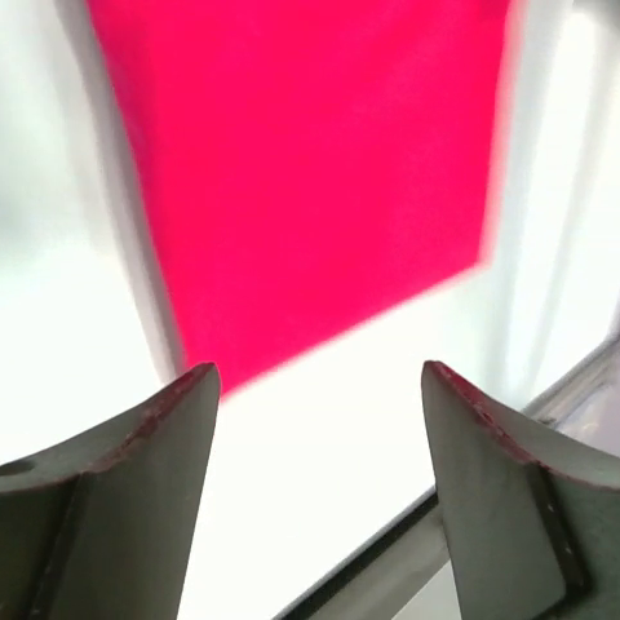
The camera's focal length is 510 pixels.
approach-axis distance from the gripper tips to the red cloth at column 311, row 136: 10.5 centimetres
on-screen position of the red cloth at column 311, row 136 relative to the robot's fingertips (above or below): above
